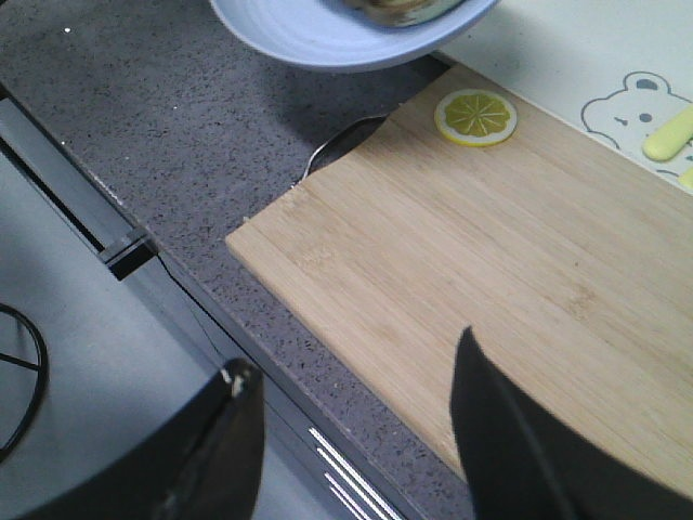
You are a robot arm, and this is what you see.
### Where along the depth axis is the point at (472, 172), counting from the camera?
0.369 metres.

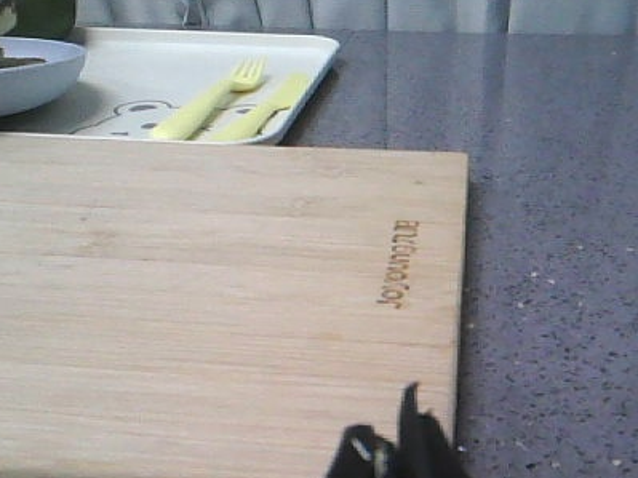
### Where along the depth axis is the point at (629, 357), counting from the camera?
0.261 metres.

